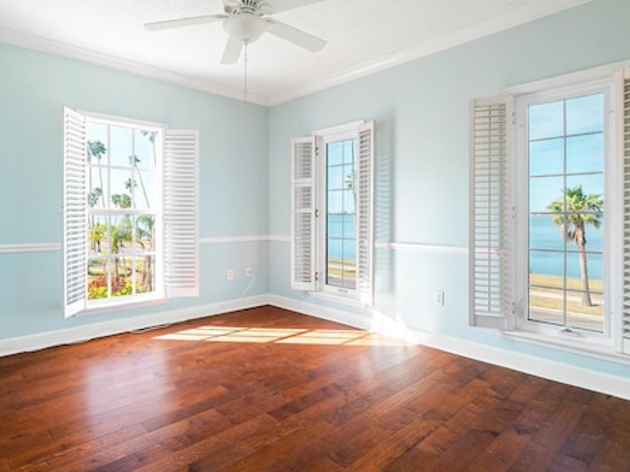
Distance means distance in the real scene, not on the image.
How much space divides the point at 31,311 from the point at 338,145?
11.1 feet

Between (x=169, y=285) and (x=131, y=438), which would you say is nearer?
(x=131, y=438)

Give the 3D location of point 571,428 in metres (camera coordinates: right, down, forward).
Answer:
(1.39, 1.06, 2.42)

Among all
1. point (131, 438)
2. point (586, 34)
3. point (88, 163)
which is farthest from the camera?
point (88, 163)

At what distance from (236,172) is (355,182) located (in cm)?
153

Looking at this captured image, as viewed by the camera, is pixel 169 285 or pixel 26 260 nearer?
pixel 26 260

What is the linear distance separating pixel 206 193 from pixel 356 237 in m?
1.79

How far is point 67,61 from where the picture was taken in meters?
3.39

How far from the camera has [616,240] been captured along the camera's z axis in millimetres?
2746

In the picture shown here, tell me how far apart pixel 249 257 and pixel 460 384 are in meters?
2.88

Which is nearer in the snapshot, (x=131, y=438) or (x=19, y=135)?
(x=131, y=438)

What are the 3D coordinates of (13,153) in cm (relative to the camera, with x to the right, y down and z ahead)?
(-253, -69, 311)

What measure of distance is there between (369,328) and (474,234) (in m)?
1.49

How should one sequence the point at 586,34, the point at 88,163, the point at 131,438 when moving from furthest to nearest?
the point at 88,163
the point at 586,34
the point at 131,438

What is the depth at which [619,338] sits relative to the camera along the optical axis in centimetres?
276

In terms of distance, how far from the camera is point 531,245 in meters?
3.23

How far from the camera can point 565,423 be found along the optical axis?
97.8 inches

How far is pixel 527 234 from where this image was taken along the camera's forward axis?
10.6 feet

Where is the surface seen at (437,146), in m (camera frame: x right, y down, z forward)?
(1.05, -0.78, 3.61)

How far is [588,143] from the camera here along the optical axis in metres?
2.97

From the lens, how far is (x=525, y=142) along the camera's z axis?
10.5ft

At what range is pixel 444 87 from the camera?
3545 millimetres

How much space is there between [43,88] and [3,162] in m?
0.74
